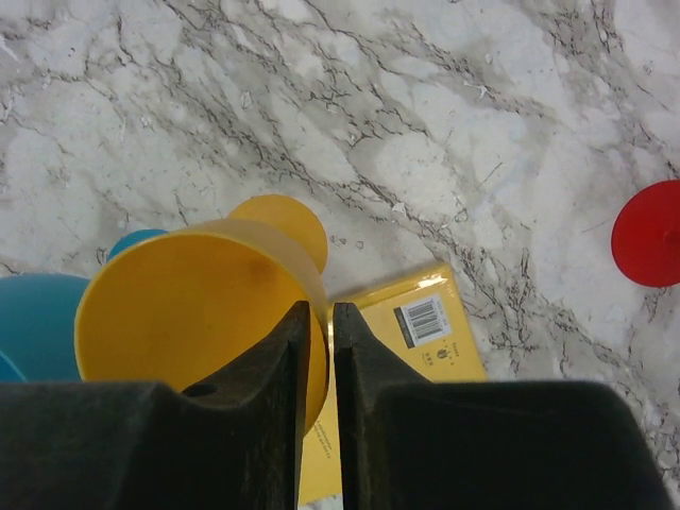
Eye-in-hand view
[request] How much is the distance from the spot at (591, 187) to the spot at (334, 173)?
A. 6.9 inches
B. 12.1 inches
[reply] A.
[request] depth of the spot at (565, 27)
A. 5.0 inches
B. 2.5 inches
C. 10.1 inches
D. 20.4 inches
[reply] C.
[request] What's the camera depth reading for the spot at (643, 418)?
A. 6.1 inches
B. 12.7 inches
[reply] B.
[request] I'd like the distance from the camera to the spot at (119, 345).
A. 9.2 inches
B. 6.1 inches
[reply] B.
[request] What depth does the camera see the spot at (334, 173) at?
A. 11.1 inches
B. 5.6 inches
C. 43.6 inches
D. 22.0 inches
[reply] A.
